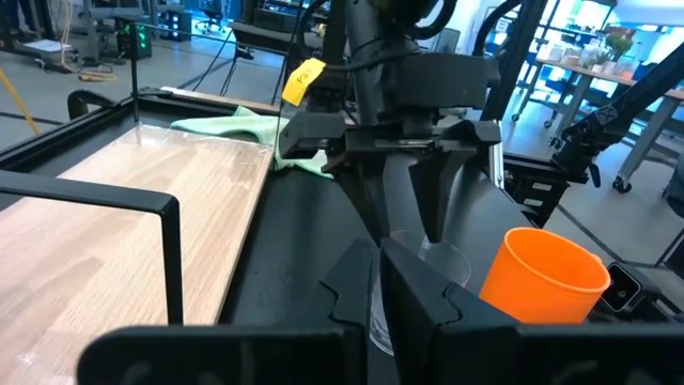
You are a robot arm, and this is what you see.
**Question:** Going by the picture from the wrist, should the gripper shift up or shift down to point at the orange cup?
**Answer:** down

**Question:** move needed by the fingertips to reach the board near column 81, row 273, gripper frame
**Answer:** left 20.2 cm, then down 8.3 cm, then forward 11.8 cm

**Question:** What forward distance along the tool axis separates the fingertips from the orange cup?
**Answer:** ~13.6 cm

**Question:** For alignment with the orange cup, is a left correction of the hand required? (Y/N)
**Answer:** N

